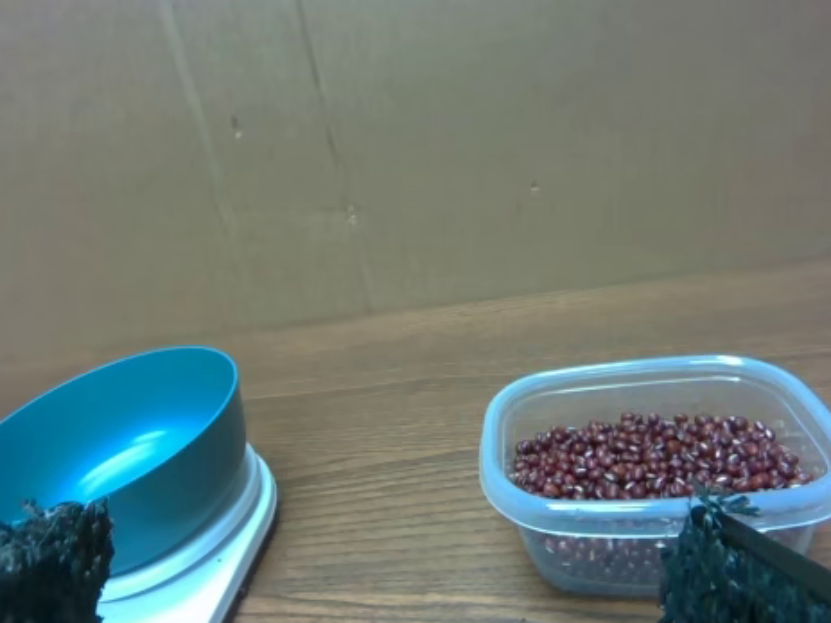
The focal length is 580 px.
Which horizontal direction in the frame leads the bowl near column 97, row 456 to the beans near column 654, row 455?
Right
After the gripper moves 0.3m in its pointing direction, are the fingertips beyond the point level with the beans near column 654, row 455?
Yes
